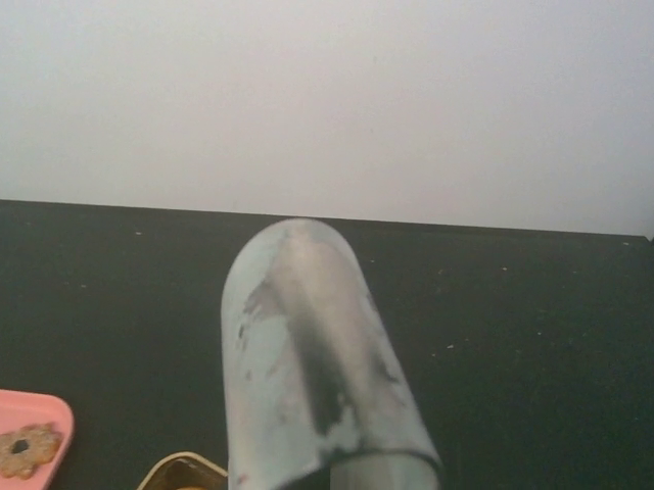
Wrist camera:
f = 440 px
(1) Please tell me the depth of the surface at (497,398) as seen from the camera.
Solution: Approx. 37.3 centimeters
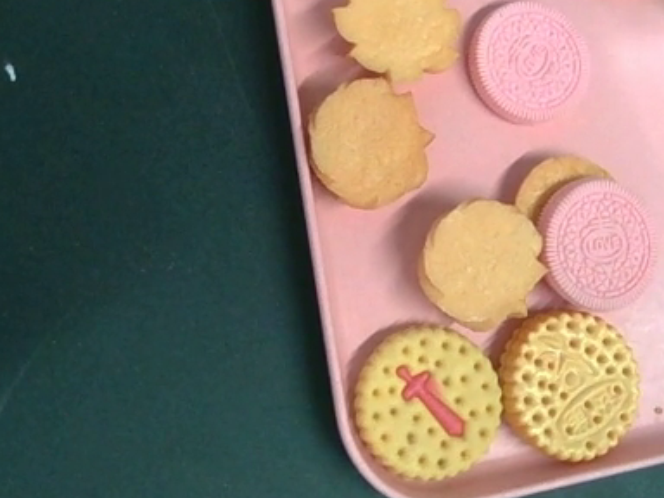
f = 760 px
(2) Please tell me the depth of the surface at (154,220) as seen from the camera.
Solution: Approx. 23.8 centimeters
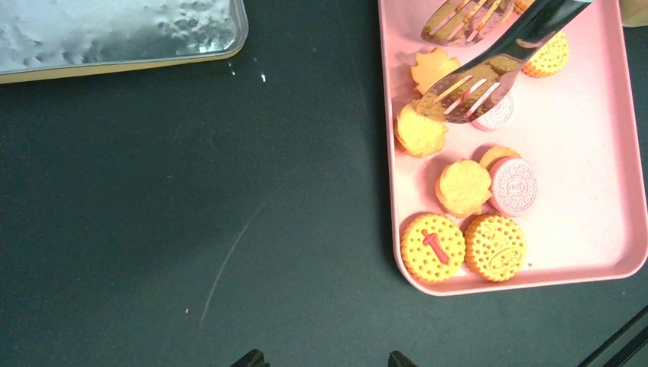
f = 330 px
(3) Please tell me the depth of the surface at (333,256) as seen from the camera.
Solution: Approx. 22.9 centimeters
